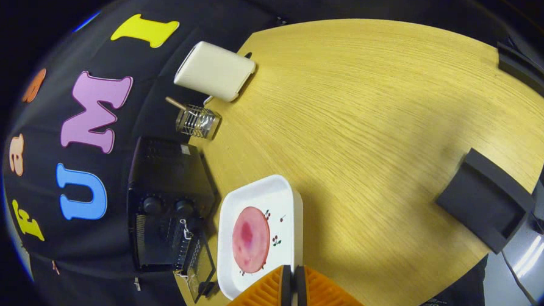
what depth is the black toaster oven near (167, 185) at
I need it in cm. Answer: 31.8
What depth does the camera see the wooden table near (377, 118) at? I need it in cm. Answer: 18.8
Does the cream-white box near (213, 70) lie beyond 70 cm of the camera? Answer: No
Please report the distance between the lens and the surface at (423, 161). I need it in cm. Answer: 14.0
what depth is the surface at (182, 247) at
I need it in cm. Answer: 40.3
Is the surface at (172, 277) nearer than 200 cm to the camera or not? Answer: Yes
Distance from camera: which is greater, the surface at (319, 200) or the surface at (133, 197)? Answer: surface at (133, 197)
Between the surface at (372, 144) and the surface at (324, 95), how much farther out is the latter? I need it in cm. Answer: 6.9
